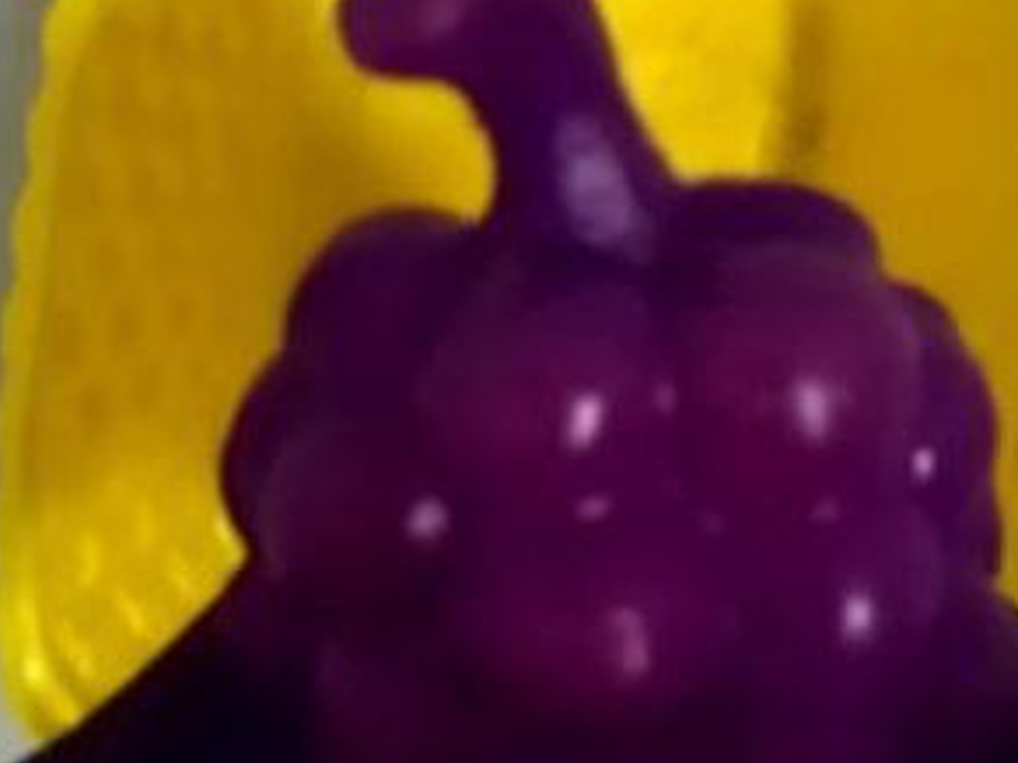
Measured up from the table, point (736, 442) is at 24.7 cm.
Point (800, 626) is 24.8 cm above the table.
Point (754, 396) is 24.8 cm above the table.
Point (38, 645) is 11.2 cm above the table.
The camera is 33.8 cm above the table.
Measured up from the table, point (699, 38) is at 0.0 cm.
